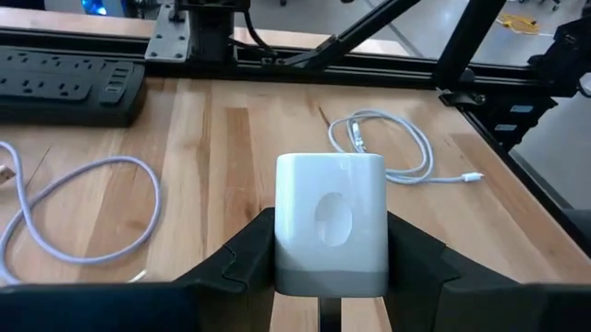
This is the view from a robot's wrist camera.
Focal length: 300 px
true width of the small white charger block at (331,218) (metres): 0.030
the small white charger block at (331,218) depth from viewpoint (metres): 0.081
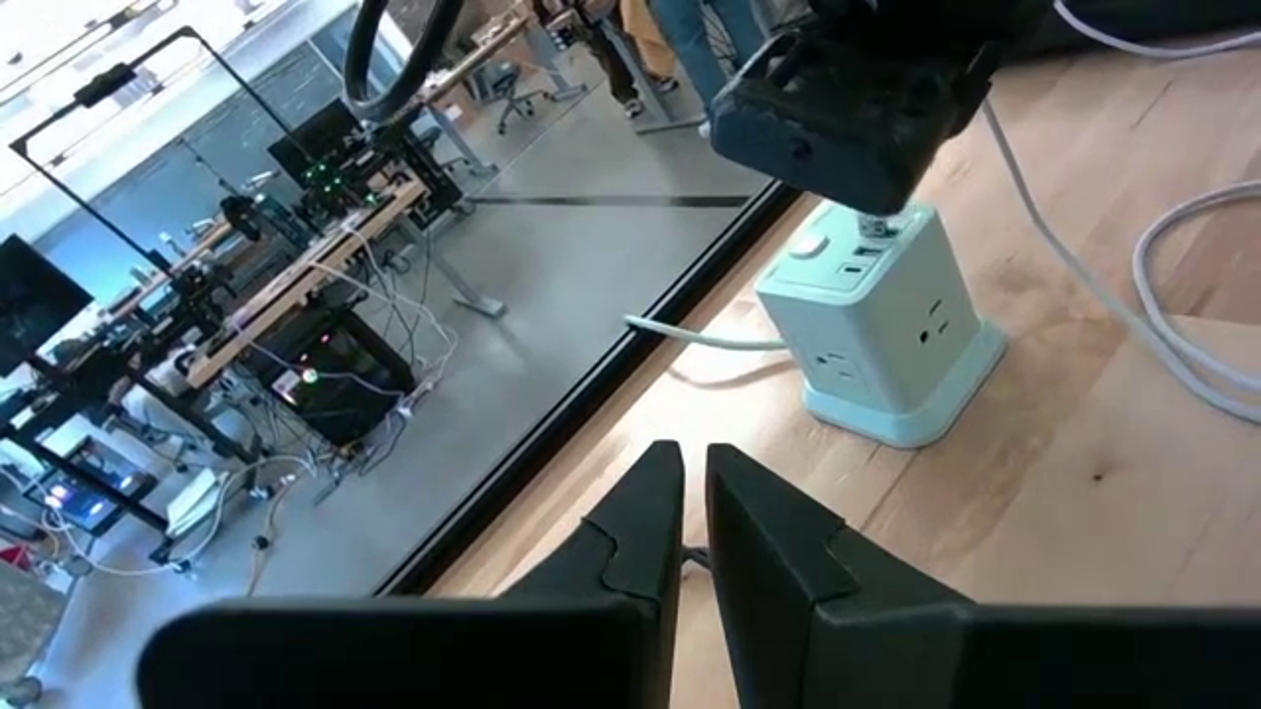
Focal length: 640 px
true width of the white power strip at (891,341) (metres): 0.081
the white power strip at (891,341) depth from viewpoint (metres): 0.269
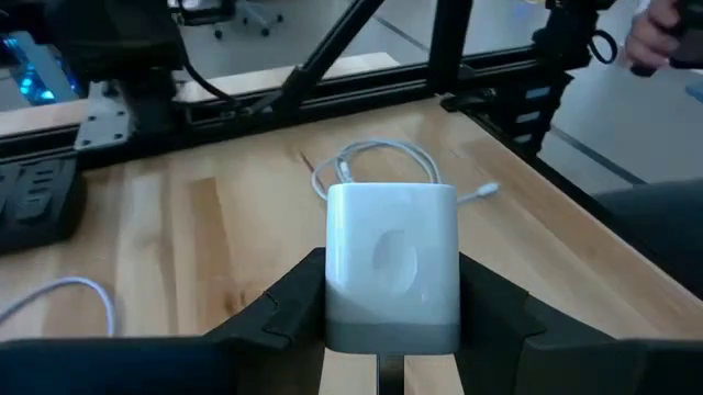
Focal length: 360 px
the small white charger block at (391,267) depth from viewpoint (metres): 0.080
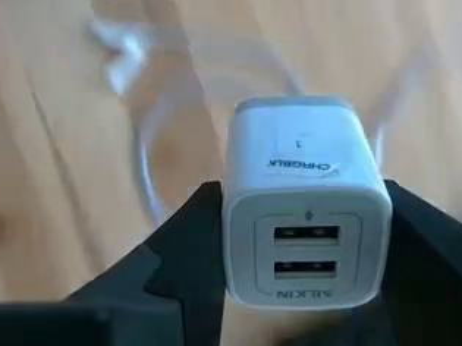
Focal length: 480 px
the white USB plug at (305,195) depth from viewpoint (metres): 0.082
